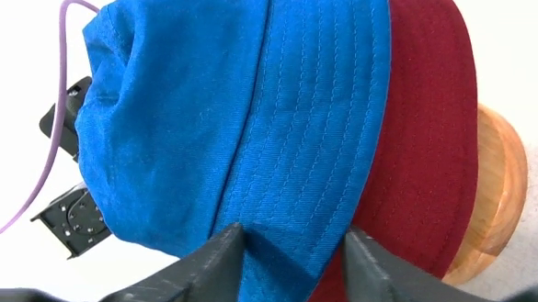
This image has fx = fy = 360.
**Question:** The blue hat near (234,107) - right of the hand or not?
**Answer:** no

**Question:** Ignoring left-right and up-down, how far ahead of the fingers along the gripper's axis is the blue hat in cm?
**Answer:** 4.1 cm

